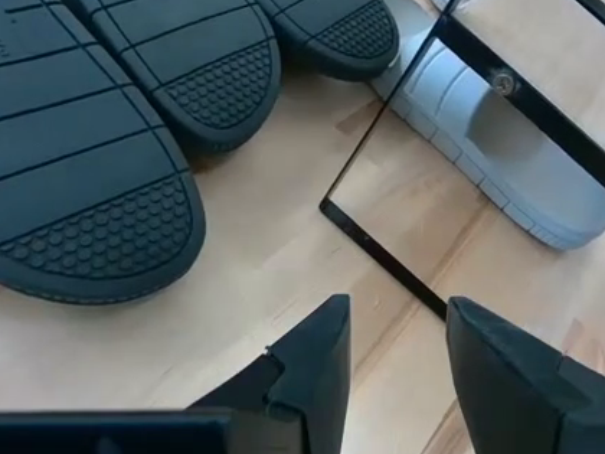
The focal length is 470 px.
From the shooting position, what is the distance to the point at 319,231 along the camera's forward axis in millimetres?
271

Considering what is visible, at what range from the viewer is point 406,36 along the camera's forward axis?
35.9 cm

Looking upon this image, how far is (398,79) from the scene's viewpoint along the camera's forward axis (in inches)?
13.21

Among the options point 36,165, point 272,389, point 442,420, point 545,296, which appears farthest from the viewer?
point 545,296

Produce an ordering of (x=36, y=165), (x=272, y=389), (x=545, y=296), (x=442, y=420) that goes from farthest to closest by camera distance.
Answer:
(x=545, y=296) → (x=442, y=420) → (x=36, y=165) → (x=272, y=389)

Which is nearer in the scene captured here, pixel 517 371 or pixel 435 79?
pixel 517 371

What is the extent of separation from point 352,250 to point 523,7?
15.0cm

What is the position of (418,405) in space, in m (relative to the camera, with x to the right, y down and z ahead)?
(0.060, 0.093, 0.234)

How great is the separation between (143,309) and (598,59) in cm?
24.3

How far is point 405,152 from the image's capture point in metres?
0.325

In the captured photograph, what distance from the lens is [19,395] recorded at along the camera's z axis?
206mm

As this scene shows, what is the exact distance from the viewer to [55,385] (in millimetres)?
210

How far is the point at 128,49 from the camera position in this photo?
244mm

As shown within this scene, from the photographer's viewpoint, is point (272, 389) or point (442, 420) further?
point (442, 420)

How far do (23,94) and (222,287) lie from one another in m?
0.121

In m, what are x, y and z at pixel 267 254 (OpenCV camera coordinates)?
(-0.018, 0.015, 0.258)

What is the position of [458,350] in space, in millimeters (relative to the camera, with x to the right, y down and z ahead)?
(32, 26, 93)

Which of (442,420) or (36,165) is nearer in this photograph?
(36,165)

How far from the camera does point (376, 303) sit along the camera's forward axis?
0.256m

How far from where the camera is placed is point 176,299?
0.780 feet

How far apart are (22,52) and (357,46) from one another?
7.31 inches

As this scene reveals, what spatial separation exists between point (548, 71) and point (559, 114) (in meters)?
0.022

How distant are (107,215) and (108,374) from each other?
70 millimetres
